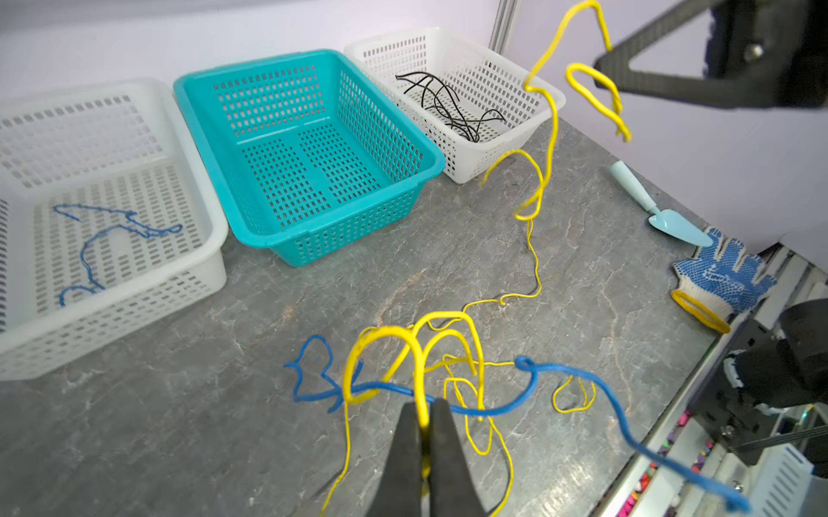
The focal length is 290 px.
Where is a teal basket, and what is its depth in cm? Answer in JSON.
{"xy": [320, 162], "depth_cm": 50.7}
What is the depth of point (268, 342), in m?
0.339
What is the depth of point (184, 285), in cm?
30.7
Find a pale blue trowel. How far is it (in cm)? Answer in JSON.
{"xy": [665, 219], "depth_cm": 50.9}
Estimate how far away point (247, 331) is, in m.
0.343
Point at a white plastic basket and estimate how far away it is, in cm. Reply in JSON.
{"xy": [99, 146], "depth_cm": 42.0}
